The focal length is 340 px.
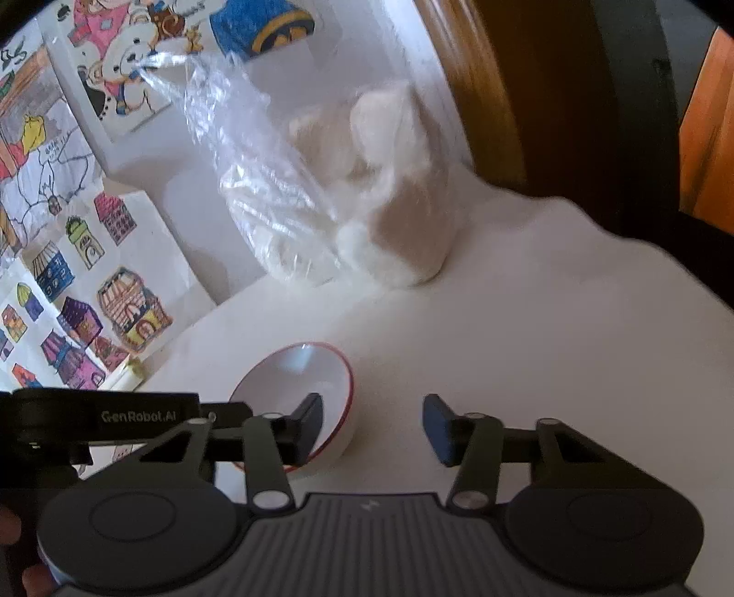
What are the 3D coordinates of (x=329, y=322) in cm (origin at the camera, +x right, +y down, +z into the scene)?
(-3.5, 0.4, 27.7)

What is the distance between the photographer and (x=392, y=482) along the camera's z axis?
159mm

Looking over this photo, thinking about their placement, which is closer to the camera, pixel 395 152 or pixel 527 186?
pixel 395 152

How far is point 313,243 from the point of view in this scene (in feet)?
0.968

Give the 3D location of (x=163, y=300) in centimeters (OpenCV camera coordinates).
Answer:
(-24.8, -2.1, 34.9)

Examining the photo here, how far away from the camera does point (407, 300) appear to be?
10.15 inches

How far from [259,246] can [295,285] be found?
0.053 meters

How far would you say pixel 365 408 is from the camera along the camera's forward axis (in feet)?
0.661

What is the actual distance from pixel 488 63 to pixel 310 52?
0.619ft

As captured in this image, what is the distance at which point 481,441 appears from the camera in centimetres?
7.7

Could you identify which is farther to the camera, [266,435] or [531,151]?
[531,151]

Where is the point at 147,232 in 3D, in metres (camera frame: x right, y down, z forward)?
(-0.250, -0.094, 0.310)

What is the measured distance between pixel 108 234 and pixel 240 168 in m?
0.203

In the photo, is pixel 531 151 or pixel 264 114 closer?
pixel 264 114

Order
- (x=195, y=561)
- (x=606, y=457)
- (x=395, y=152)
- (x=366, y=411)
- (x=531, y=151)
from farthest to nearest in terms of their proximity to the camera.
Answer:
(x=531, y=151), (x=395, y=152), (x=366, y=411), (x=606, y=457), (x=195, y=561)

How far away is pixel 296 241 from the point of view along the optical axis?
291 millimetres

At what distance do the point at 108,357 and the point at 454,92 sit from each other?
524 millimetres

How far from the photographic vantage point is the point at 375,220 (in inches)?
8.69

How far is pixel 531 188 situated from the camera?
0.309 metres

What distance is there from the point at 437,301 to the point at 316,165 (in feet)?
0.466

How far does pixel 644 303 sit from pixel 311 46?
1.275 ft

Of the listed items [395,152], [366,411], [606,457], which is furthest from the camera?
[395,152]

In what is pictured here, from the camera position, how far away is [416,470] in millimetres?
159
